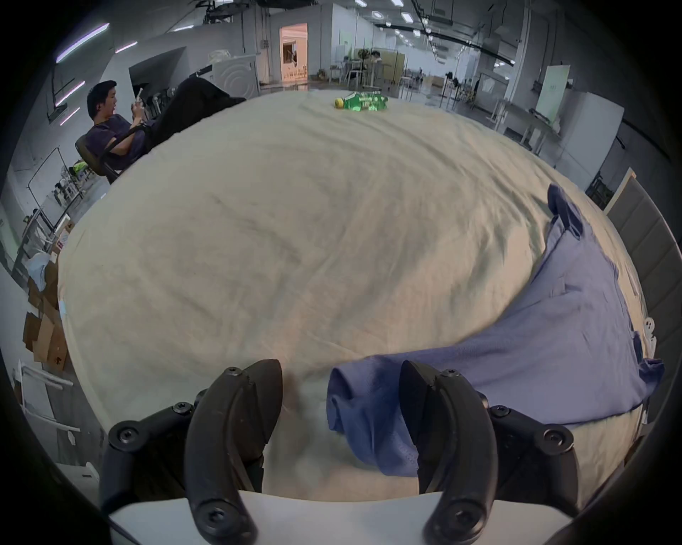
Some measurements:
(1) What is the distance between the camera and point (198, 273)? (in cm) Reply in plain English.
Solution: Point (198, 273) appears at a camera distance of 14 centimeters.
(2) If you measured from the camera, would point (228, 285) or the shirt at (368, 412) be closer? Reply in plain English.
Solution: Weighing point (228, 285) against the shirt at (368, 412) for camera distance, the nearer is the shirt at (368, 412).
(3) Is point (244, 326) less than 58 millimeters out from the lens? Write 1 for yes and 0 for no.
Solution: 0
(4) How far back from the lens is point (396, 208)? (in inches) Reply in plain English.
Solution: Point (396, 208) is at a depth of 7 inches.
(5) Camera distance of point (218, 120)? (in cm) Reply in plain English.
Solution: Measured from the camera, point (218, 120) is 42 centimeters away.
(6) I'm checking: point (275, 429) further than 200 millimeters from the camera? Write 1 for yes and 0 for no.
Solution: 0
